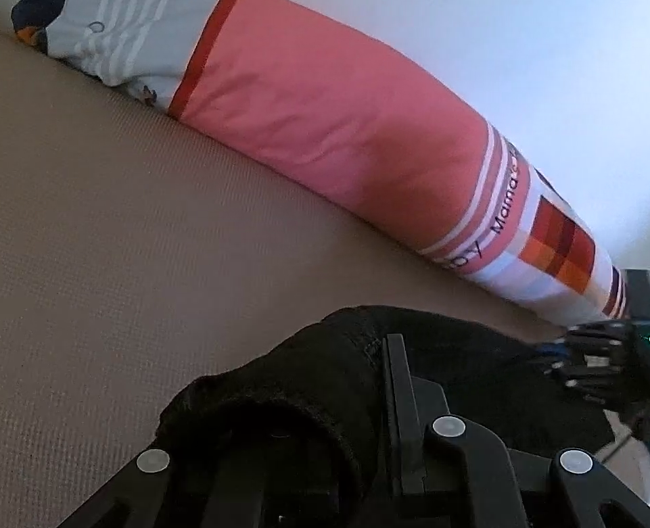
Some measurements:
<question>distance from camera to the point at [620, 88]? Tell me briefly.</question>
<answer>It's 39 cm away.</answer>
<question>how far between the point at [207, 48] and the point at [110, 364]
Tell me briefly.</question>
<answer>It comes to 25 cm.</answer>
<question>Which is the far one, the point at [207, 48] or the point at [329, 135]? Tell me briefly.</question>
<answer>The point at [329, 135] is more distant.</answer>
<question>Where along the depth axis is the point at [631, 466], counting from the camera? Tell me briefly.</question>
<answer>Roughly 57 cm.</answer>
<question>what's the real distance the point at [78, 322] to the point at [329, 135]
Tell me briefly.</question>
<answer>It comes to 26 cm.</answer>
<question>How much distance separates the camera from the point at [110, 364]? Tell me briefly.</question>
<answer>21 cm or so.</answer>
